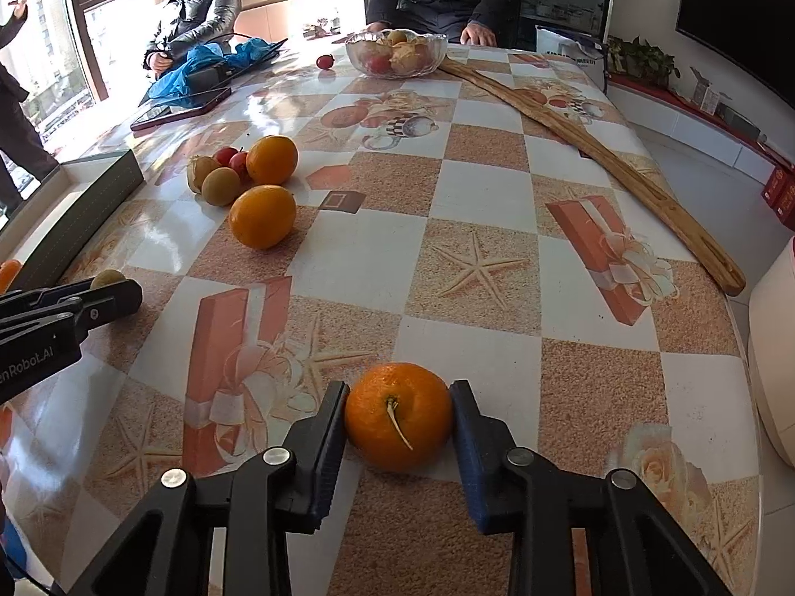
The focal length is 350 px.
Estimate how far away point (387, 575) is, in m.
0.088
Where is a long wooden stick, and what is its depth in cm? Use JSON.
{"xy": [692, 235], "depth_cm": 16.0}
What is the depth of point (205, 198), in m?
0.196
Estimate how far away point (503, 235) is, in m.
0.179
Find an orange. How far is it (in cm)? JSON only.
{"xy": [400, 405], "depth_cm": 9.9}
